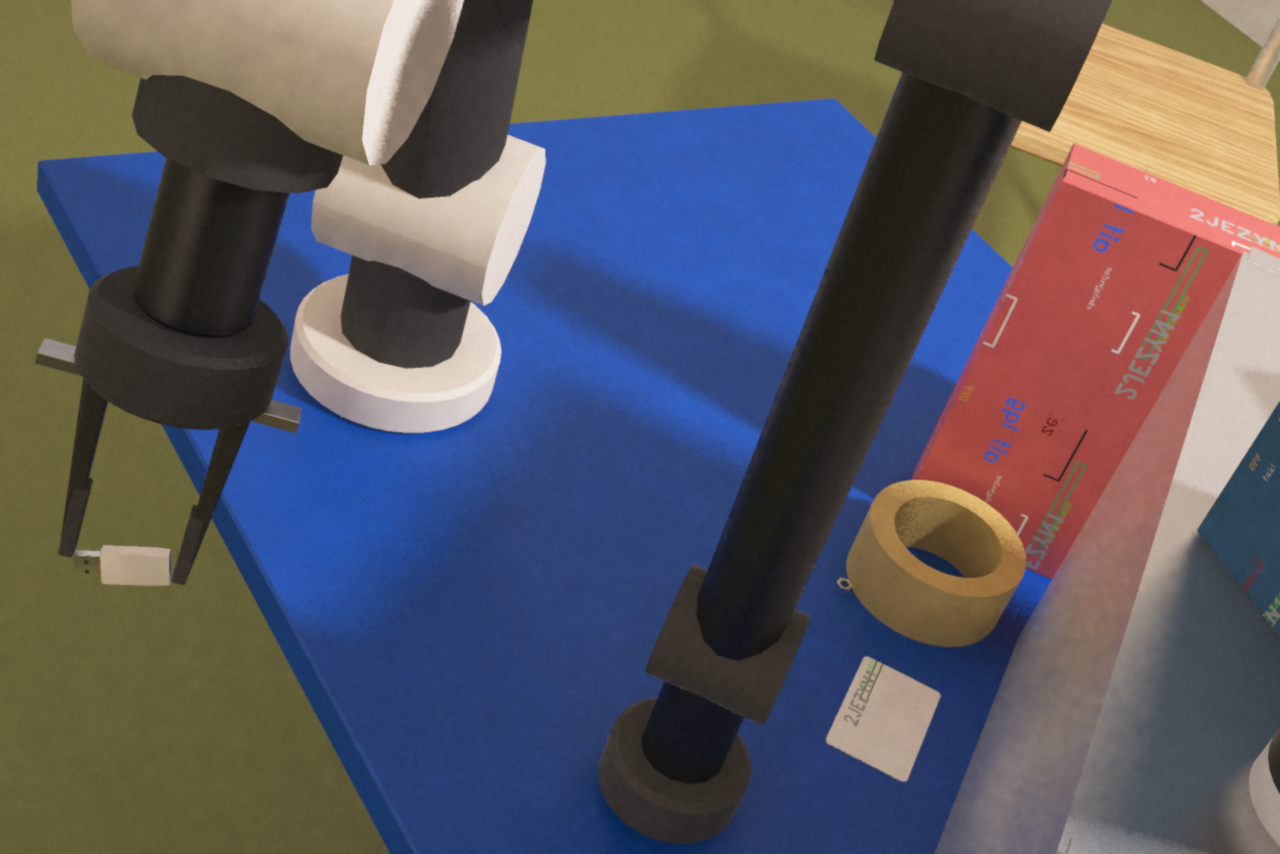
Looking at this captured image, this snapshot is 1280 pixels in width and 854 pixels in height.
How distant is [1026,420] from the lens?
116.2 centimetres

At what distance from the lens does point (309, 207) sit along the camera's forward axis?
1.334m

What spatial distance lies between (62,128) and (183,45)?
1877mm

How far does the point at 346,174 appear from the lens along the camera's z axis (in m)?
1.071

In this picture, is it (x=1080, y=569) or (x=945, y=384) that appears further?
(x=945, y=384)

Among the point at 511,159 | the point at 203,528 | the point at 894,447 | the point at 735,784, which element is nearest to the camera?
the point at 203,528

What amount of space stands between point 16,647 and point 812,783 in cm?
98.5

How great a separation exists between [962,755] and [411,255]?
0.463 meters

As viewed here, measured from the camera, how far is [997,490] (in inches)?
47.25

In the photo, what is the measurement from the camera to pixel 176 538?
1.867 meters

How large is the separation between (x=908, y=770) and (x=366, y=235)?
1.541 ft

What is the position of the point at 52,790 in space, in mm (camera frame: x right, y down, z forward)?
(-539, 333, 1592)

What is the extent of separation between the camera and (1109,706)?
65.9 cm

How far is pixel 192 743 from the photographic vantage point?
1672mm

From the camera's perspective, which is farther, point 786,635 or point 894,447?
point 894,447

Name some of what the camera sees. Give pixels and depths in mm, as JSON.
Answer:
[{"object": "card", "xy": [884, 719], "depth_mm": 1078}, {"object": "plug", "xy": [125, 565], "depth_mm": 787}]

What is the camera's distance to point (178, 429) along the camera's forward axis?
112.4cm

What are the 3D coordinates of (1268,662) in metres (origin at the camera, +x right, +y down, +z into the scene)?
(0.255, 0.095, 0.704)
